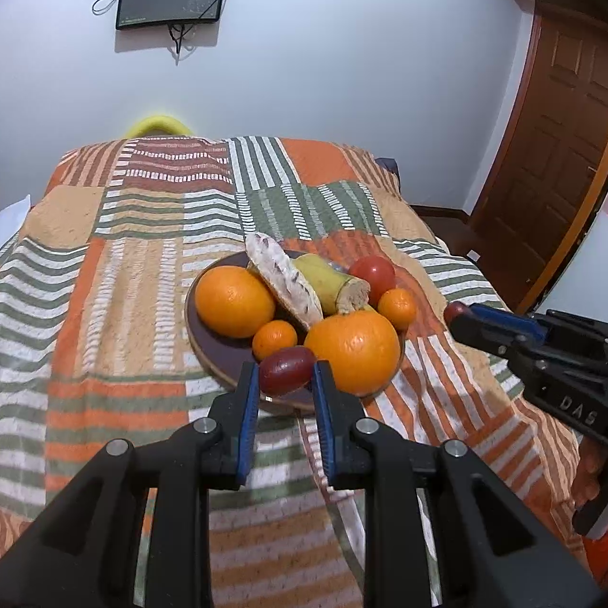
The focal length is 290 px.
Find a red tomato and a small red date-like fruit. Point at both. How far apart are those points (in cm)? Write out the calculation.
Red tomato: at (373, 269), depth ≈ 26.8 cm
Small red date-like fruit: at (286, 370), depth ≈ 11.8 cm
Offset across the image ≈ 9.8 cm
Depth offset = 26.8 − 11.8 = 15.0 cm
Total distance = √(offset across the image² + depth offset²) = √(9.8² + 15.0²) = 17.9 cm
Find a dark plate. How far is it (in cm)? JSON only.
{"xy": [222, 355], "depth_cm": 20.5}
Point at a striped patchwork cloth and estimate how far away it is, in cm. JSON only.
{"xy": [63, 349], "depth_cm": 18.2}
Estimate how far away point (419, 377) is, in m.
0.23
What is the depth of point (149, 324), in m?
0.23
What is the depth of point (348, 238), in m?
0.37
